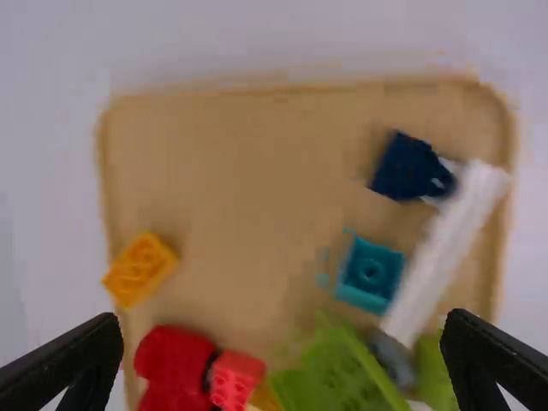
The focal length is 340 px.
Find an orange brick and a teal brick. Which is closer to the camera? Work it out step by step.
Orange brick: pixel (140, 270), depth ≈ 24.7 cm
Teal brick: pixel (371, 274), depth ≈ 18.7 cm
Compare the depths: 18.7 < 24.7
Closer: teal brick
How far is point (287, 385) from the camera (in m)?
0.20
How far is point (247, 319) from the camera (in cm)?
24.9
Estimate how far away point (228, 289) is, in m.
0.25
